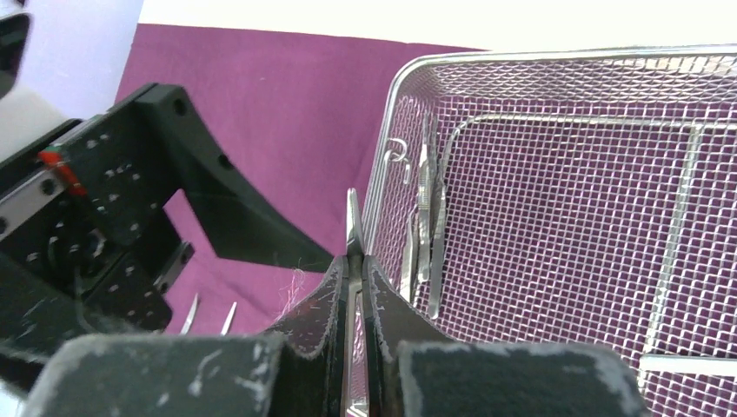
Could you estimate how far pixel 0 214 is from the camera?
12.1cm

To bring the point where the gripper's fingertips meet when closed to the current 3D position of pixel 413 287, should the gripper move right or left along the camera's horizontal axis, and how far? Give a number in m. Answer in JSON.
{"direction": "right", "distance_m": 0.040}

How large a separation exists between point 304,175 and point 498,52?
0.749 feet

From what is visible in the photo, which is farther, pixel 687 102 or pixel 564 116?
pixel 564 116

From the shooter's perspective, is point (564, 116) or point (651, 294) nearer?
point (651, 294)

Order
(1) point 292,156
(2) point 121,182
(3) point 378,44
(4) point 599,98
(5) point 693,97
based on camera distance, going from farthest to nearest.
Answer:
(1) point 292,156
(3) point 378,44
(4) point 599,98
(5) point 693,97
(2) point 121,182

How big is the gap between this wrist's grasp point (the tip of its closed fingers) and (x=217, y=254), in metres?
0.110

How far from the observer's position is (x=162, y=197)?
178mm

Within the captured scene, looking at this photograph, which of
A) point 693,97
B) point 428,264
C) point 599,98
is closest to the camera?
point 693,97

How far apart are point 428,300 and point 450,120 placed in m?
0.148

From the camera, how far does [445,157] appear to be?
1.012 ft

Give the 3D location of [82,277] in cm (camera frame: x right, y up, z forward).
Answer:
(-11.6, -2.7, 15.0)

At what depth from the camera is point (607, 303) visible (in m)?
0.239

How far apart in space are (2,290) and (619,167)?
30.8 centimetres

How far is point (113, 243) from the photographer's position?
6.34 inches

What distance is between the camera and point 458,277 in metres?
0.292

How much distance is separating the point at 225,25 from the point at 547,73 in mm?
441

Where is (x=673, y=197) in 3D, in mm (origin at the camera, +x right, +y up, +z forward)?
(187, 8, 228)

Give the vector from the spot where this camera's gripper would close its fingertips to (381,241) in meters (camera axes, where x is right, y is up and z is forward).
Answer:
(0.013, -0.001, 0.124)

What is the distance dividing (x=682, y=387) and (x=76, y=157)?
1.061 ft

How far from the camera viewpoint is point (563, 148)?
262 millimetres

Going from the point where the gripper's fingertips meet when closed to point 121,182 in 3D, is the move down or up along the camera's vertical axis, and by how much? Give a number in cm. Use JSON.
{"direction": "up", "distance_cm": 3.3}

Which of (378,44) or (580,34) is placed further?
(378,44)

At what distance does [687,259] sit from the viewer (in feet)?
0.721

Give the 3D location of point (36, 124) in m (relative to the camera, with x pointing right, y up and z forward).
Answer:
(-0.124, 0.032, 0.138)

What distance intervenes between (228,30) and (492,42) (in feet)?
1.202

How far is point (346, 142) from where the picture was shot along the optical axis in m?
0.370
